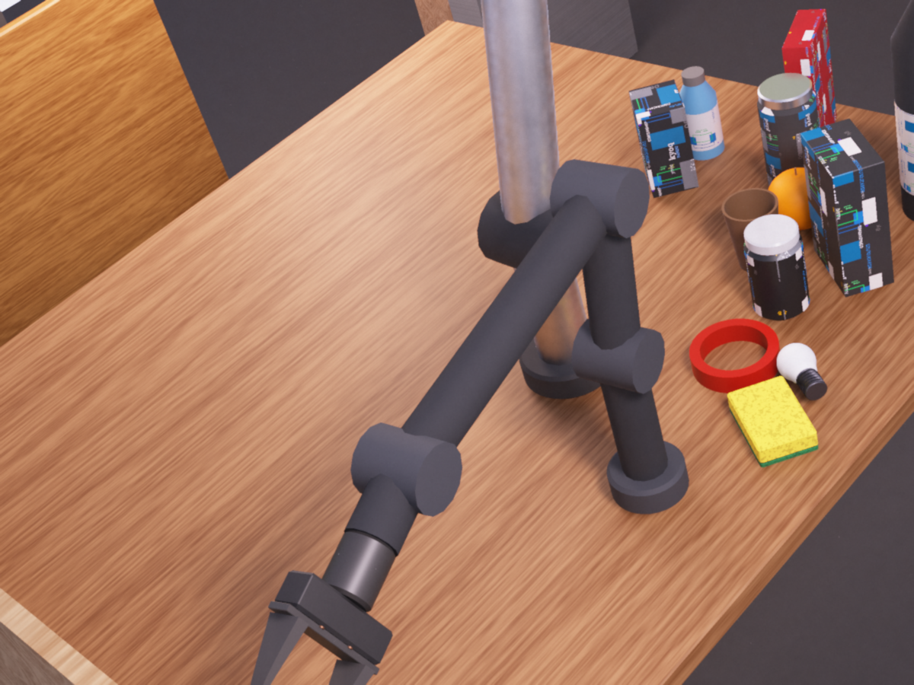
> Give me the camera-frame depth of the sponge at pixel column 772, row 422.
149 cm
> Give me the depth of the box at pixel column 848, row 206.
158 cm
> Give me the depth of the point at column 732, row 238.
171 cm
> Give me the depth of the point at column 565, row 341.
161 cm
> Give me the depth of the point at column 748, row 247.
161 cm
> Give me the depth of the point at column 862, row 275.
164 cm
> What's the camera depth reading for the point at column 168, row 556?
161 cm
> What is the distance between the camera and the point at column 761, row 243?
159 cm
